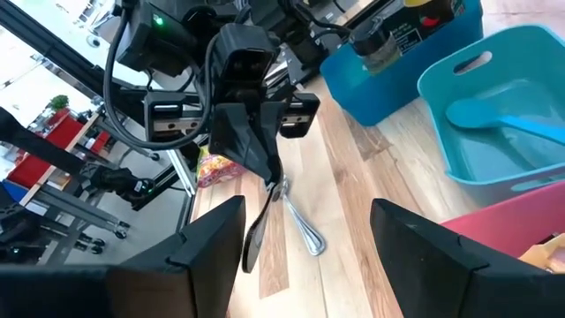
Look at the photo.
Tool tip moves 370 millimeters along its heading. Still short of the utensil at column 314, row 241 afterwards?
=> no
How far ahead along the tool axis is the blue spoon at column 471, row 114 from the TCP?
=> 19 centimeters
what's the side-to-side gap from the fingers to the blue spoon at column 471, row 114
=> right: 18 centimeters
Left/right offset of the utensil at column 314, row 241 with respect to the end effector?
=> right: 3 centimeters
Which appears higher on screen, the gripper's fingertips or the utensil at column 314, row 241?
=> the gripper's fingertips
